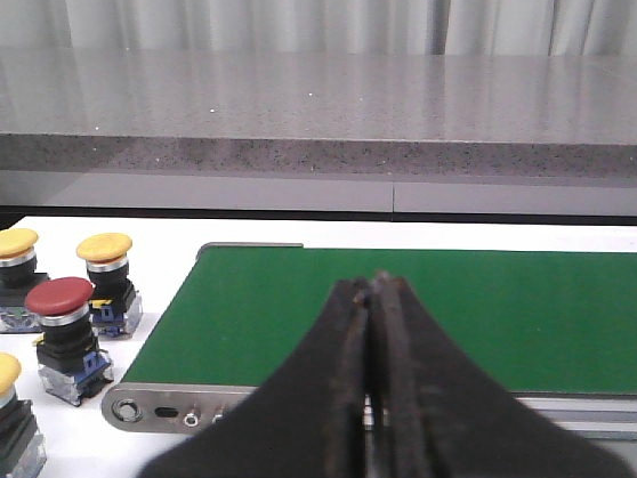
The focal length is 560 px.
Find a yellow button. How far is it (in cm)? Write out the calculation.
Pixel: (105, 246)
Edges: (78, 247), (130, 247)
Span in pixels = 130 − 78 = 52 px
Real span ≈ 3.6 cm
Depth = focal length × real span / span in pixels = 560 × 3.6 / 52 = 38.8 cm
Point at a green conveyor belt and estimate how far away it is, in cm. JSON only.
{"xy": [551, 321], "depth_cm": 33.8}
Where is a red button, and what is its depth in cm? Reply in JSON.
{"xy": [59, 297], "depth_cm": 34.9}
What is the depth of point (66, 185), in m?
0.628
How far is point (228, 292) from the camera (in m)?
0.368
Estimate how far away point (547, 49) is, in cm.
105.5
